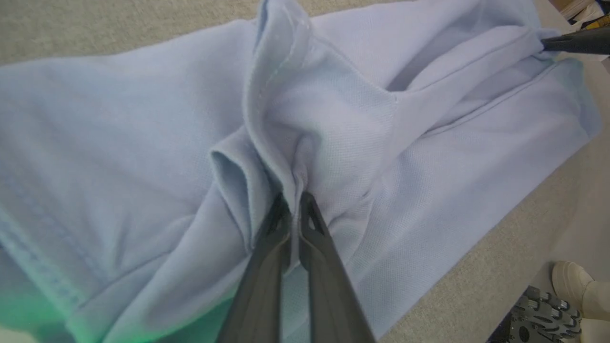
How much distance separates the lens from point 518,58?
18.9cm

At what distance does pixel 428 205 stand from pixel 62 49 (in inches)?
8.49

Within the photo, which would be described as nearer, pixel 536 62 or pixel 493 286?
pixel 493 286

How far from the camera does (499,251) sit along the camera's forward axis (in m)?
0.16

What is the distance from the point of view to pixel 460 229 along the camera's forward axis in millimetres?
145

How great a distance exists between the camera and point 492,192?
0.524 ft

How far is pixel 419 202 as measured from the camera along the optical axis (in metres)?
0.14

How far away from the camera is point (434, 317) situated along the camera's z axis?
0.432ft

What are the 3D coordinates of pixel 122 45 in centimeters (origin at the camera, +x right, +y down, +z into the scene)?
(-9.6, -6.3, 12.0)

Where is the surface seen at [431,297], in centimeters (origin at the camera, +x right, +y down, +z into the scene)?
(7.3, 7.7, 13.2)

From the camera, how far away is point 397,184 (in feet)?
0.44

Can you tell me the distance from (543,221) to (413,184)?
134mm

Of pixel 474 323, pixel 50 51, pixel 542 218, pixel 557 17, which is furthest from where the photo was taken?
pixel 557 17

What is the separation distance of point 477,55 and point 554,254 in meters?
0.17

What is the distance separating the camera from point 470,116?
0.546 ft

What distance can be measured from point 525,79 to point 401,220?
18.7cm

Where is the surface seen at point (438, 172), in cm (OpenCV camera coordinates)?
(8.4, 0.5, 14.5)

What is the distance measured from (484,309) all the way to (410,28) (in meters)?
0.19

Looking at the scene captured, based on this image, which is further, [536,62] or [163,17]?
[536,62]

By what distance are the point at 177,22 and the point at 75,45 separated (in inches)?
2.10

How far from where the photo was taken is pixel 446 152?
152 mm

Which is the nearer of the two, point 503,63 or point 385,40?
point 385,40

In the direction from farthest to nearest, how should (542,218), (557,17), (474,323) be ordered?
(557,17)
(542,218)
(474,323)
